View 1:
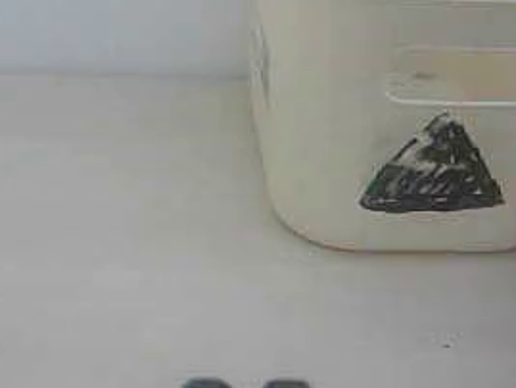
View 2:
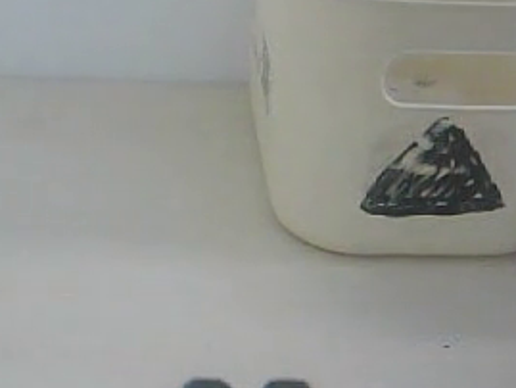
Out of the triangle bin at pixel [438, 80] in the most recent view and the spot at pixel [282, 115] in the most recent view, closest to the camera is the spot at pixel [282, 115] in the most recent view.
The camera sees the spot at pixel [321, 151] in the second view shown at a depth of 0.47 m.
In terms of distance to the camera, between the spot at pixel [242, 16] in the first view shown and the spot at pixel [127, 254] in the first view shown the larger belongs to the spot at pixel [242, 16] in the first view shown.
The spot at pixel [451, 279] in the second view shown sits 0.49 m from the camera.
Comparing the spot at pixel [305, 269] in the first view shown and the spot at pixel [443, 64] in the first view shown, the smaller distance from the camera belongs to the spot at pixel [305, 269] in the first view shown.
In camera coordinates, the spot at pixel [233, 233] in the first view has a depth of 0.51 m.
